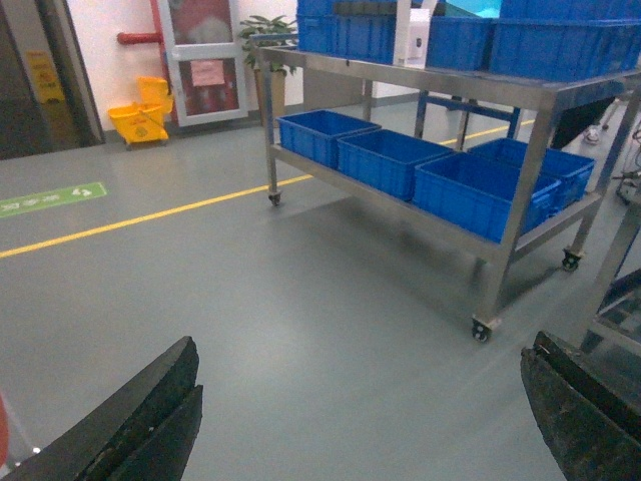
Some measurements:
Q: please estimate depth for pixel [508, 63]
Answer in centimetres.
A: 141.8 centimetres.
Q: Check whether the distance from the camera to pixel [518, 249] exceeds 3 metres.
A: No.
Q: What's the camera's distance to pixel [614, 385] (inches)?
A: 3.0 inches.
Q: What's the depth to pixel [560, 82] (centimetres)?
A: 126.2 centimetres.
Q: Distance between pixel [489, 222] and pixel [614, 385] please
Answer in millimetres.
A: 1415 millimetres.
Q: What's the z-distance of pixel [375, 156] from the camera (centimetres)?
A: 172.7 centimetres.
